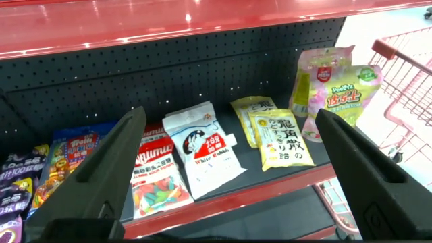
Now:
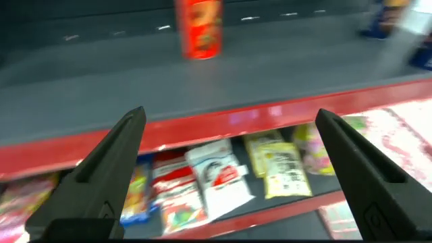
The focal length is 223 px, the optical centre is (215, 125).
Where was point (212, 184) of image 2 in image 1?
[194, 156]
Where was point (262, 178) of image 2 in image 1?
[257, 147]
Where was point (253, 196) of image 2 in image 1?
[244, 169]
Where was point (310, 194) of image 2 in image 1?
[311, 163]
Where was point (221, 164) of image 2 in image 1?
[204, 133]
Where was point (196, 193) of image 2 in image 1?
[173, 168]
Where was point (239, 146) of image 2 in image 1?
[227, 115]
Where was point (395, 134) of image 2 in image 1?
[410, 86]
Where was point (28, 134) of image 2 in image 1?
out of view
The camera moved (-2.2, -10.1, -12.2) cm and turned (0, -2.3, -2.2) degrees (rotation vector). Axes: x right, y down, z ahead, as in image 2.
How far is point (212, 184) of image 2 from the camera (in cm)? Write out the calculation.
In image 1: (194, 156)
Lens distortion: small
Without the rotation = (194, 156) rotated by (0, 2.3, 2.2) degrees = (202, 155)
Disparity in y = 155 - 184 = -29 px
Pixels from centre = 155 - 125 = 30 px
Depth = (focal length × move down - pixels from centre × move ahead) / disparity = (223 × (-10.1) - 30 × (-12.2)) / (-29) = (-2252.3 - (-366)) / (-29) = -1886.3 / (-29) = 65.0 cm
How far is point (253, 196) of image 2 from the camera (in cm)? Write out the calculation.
In image 1: (244, 169)
Lens distortion: small
Without the rotation = (244, 169) rotated by (0, 2.3, 2.2) degrees = (251, 171)
Disparity in y = 171 - 196 = -25 px
Pixels from centre = 171 - 125 = 46 px
Depth = (focal length × move down - pixels from centre × move ahead) / disparity = (223 × (-10.1) - 46 × (-12.2)) / (-25) = (-2252.3 - (-561.2)) / (-25) = -1691.1 / (-25) = 67.6 cm
